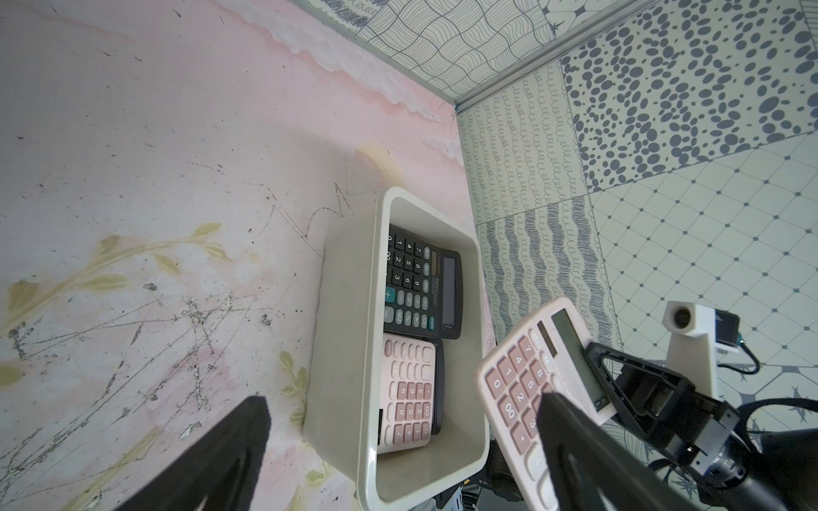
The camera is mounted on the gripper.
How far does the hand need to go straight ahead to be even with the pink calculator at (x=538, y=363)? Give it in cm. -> 12.4cm from the fingertips.
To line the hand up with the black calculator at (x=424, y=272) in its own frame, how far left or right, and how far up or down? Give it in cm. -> Move the gripper 2.8cm to the right and 11.3cm down.
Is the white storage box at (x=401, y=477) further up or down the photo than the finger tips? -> In the photo, the white storage box at (x=401, y=477) appears further down.
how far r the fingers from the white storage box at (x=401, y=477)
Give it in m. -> Approximately 0.251m.
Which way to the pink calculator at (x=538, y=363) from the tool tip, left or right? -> Right, as far as I can tell.
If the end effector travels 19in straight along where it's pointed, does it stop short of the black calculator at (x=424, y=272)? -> No.
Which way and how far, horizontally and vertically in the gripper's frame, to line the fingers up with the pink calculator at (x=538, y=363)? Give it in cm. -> To center the pink calculator at (x=538, y=363) on the tool axis, the gripper moves 12.0cm to the right and 11.3cm down.
